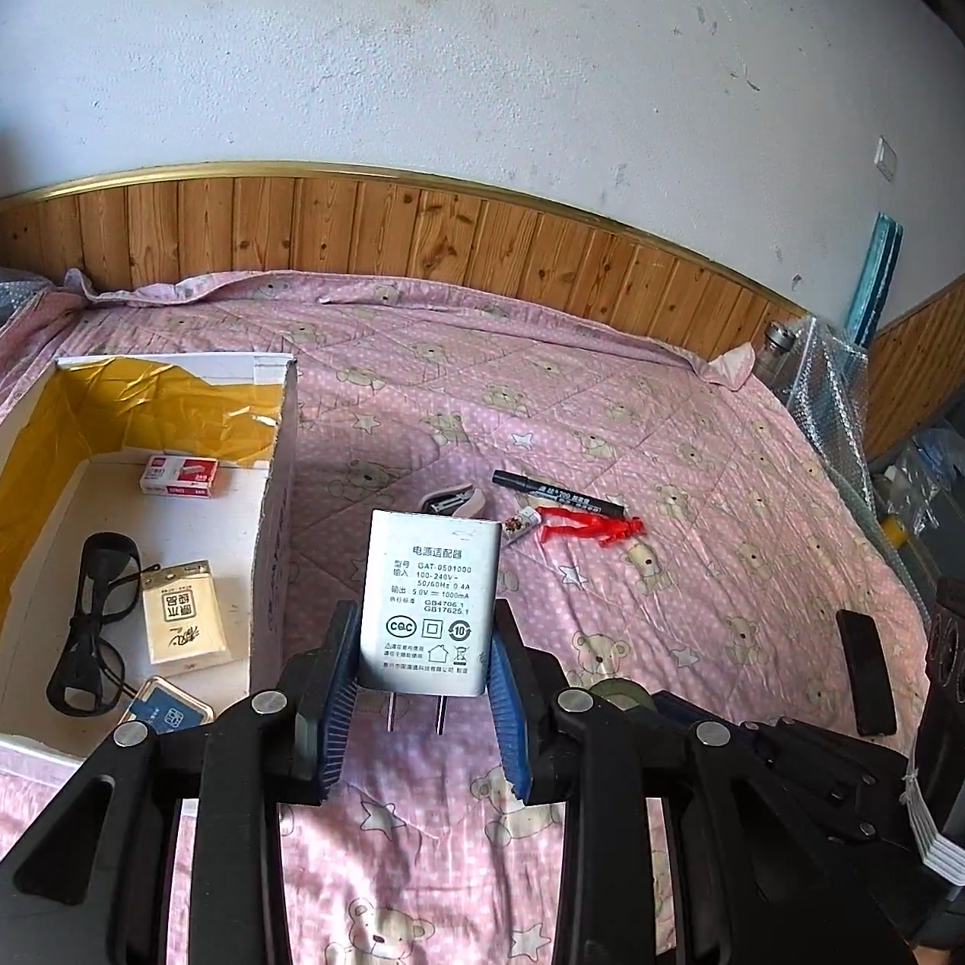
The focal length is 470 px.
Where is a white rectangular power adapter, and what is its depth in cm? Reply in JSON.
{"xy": [430, 568], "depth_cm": 10.5}
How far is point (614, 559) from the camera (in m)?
0.410
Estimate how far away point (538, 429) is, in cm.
52.0
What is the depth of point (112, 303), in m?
0.586
